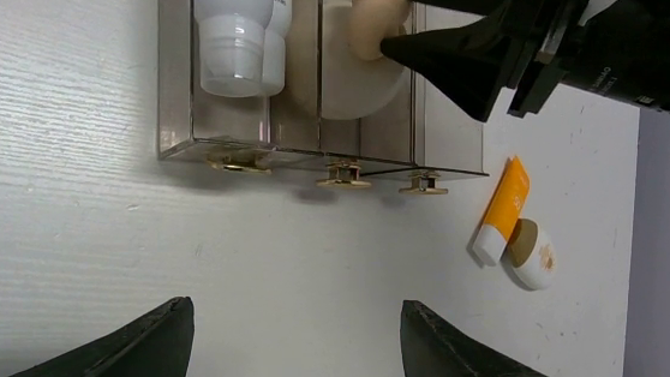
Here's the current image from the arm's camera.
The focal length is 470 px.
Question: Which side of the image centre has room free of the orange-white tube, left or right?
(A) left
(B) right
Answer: A

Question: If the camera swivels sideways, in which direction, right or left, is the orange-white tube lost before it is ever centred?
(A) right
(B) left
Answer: B

